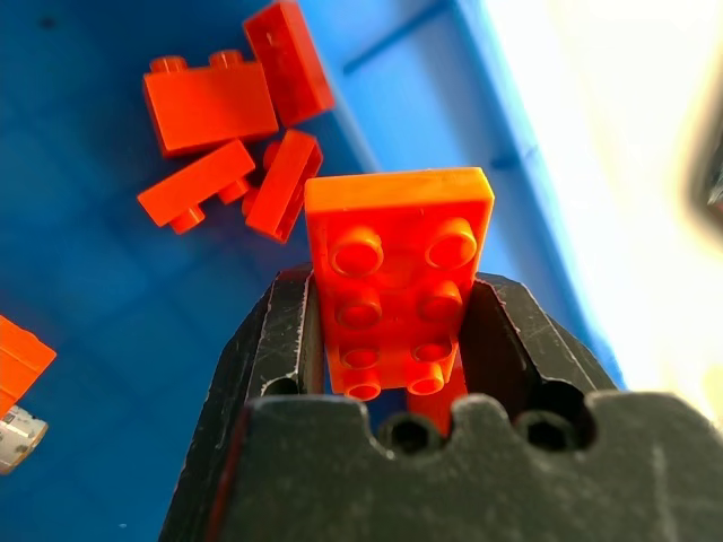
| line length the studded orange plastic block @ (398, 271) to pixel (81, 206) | 0.10 m |
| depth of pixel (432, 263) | 0.08 m |
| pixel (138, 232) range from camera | 0.13 m |
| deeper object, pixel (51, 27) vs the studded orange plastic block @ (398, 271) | pixel (51, 27) |
